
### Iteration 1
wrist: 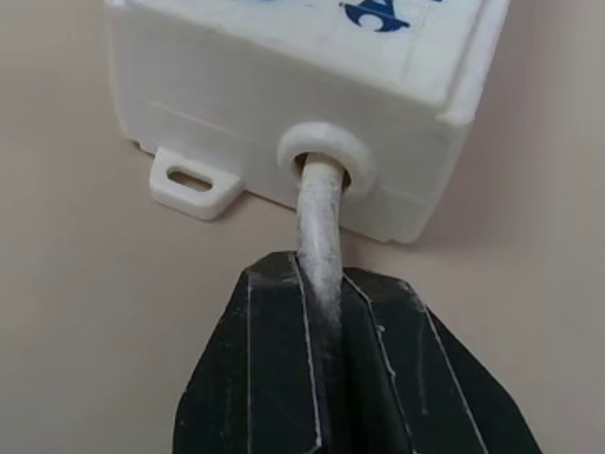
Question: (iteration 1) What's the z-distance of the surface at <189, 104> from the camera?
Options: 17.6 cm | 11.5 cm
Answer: 11.5 cm


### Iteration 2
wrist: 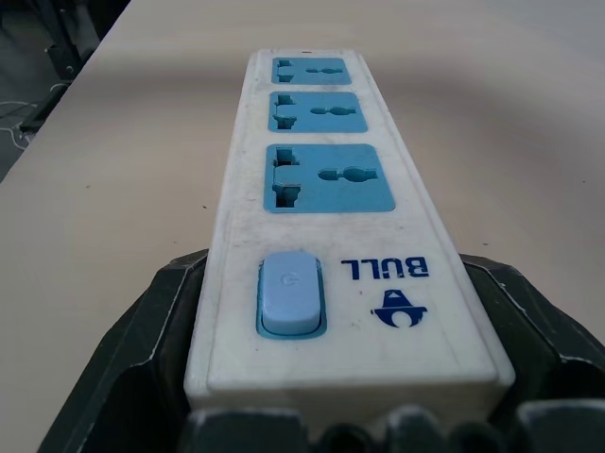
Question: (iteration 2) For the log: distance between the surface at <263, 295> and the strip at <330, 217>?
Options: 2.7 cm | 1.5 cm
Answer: 2.7 cm


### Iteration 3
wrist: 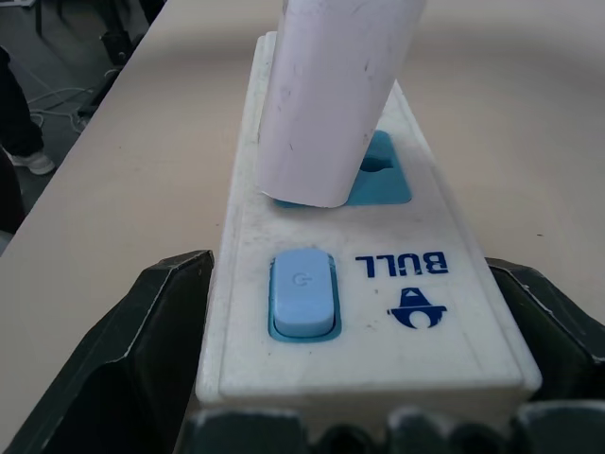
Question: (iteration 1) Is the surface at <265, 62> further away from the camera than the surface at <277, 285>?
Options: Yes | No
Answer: Yes

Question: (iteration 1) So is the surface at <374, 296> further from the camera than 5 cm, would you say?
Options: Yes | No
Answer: Yes

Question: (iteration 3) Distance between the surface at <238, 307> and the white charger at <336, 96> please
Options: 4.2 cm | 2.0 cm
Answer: 4.2 cm

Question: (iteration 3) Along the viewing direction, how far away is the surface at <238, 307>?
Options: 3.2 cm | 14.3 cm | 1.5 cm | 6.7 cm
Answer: 6.7 cm

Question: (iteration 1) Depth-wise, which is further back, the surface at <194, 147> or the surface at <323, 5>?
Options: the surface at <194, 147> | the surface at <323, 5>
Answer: the surface at <194, 147>

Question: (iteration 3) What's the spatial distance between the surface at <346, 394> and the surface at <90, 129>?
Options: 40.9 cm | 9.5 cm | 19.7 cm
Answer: 19.7 cm

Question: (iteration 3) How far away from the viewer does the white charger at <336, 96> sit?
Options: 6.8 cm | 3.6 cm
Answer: 6.8 cm

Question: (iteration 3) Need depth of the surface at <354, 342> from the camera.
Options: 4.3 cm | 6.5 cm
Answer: 6.5 cm

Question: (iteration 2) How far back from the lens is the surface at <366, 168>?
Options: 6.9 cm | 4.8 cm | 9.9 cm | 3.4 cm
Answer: 9.9 cm

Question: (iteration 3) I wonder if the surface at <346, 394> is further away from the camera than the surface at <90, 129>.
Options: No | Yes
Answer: No

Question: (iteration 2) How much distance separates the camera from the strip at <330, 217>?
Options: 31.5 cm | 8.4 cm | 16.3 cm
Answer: 8.4 cm

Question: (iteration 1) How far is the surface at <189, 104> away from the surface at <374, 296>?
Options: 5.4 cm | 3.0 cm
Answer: 5.4 cm

